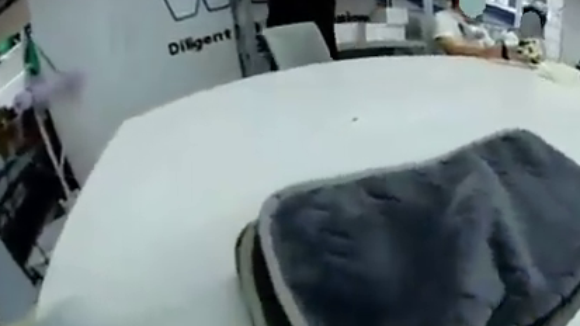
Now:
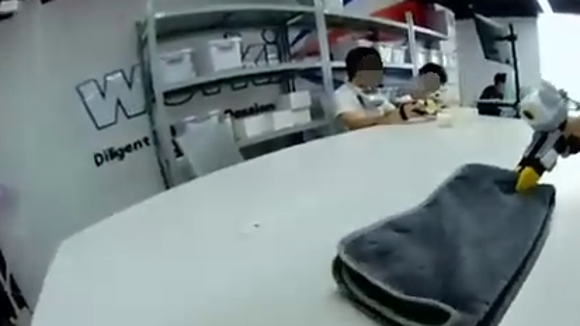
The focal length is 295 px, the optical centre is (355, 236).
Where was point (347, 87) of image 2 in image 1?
[448, 13]
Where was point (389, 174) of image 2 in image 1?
[496, 106]
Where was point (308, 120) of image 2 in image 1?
[402, 37]
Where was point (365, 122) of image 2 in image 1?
[464, 51]
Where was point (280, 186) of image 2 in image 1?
[377, 89]
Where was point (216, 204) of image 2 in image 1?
[305, 95]
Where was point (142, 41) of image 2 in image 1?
out of view
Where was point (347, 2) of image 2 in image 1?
out of view
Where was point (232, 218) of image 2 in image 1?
[324, 110]
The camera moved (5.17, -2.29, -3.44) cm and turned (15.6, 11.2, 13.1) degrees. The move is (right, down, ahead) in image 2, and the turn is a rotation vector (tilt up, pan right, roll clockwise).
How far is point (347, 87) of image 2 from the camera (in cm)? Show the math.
Same point in image 1: (448, 13)
Lens distortion: too large to triangulate
Depth ≈ 170.8 cm
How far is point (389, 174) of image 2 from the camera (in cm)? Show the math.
Same point in image 1: (496, 106)
Lens distortion: too large to triangulate
Depth ≈ 65.1 cm
